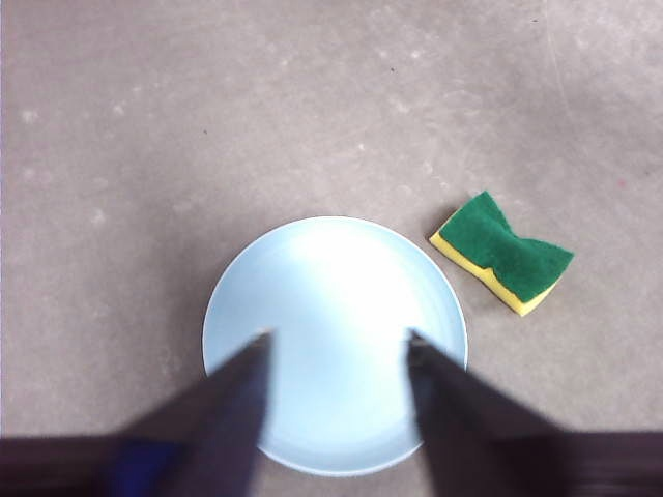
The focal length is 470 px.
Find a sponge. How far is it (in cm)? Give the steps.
Pixel: (502, 252)
Opposite edges: (455, 211), (552, 289)
Span in the image = sqrt((552 - 455)**2 + (289 - 211)**2) = 124 px
Actual span ~ 10.3 cm
Distance = focal length * actual span / span in the image = 470 * 10.3 / 124 = 39.0 cm
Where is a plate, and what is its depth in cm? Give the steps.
Pixel: (334, 312)
Opposite edges: (265, 454), (395, 232)
Span in the image = sqrt((395 - 265)**2 + (454 - 232)**2) = 257 px
Actual span ~ 20.3 cm
Distance = focal length * actual span / span in the image = 470 * 20.3 / 257 = 37.1 cm
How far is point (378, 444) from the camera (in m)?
0.340
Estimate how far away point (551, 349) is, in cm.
40.2
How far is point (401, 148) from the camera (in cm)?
49.6
